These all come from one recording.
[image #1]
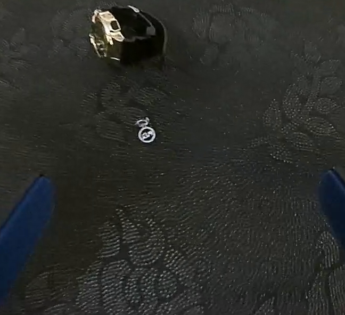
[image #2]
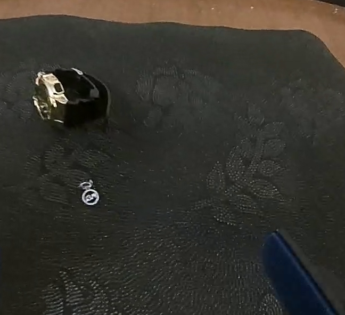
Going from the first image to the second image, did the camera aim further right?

Yes.

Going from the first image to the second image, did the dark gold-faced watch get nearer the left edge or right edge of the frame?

Left edge.

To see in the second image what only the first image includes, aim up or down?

Down.

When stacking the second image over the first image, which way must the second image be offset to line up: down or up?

Up.

